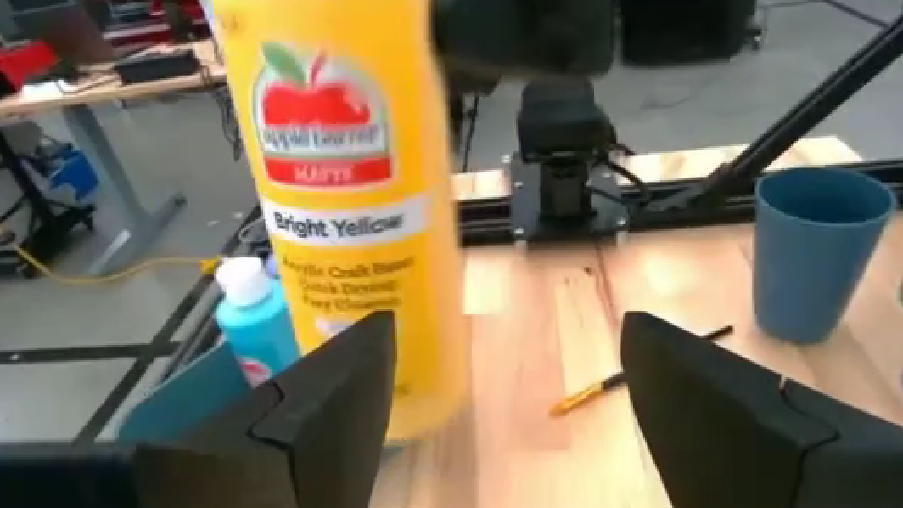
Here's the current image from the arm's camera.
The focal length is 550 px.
If this image were split down the middle into two tiles, which tile would lack the blue cup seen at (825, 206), left or right?
A. left
B. right

A.

Which way in the image would the blue cup need to slide to cover the cap seen at (241, 276), left or right?
A. right
B. left

B.

If the left arm grips the blue cup across its width and the right arm grips the cap seen at (241, 276) the same way, which arm's gripper is open narrower, left arm or right arm?
A. left arm
B. right arm

B.

